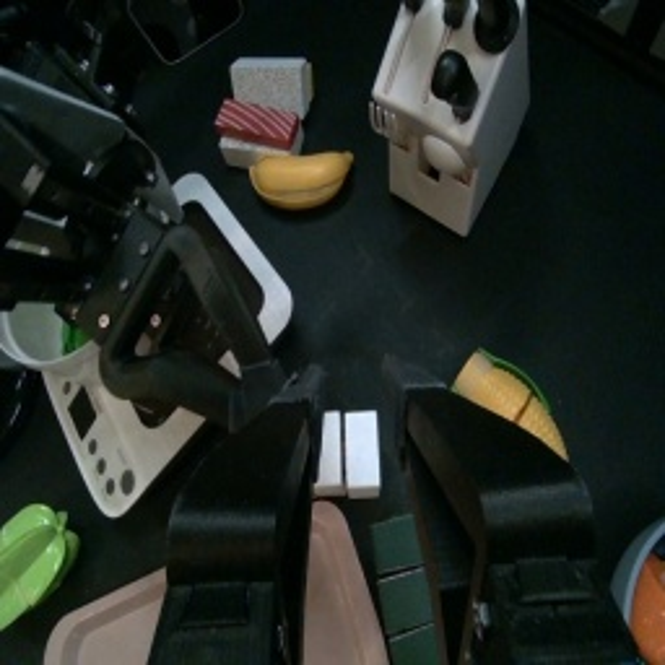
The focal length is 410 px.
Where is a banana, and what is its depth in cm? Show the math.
Position in the image: (310, 177)
Edge pixels: (253, 185), (346, 178)
Size in pixels = √((346 − 253)² + (185 − 178)²) = 93 px
Actual size ≈ 7.9 cm
Depth = focal length × actual size / size in pixels = 410 × 7.9 / 93 = 34.8 cm
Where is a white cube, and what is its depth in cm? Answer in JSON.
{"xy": [362, 455], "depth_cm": 24.3}
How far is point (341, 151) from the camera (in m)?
0.369
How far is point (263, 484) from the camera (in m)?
0.078
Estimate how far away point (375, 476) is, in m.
0.239
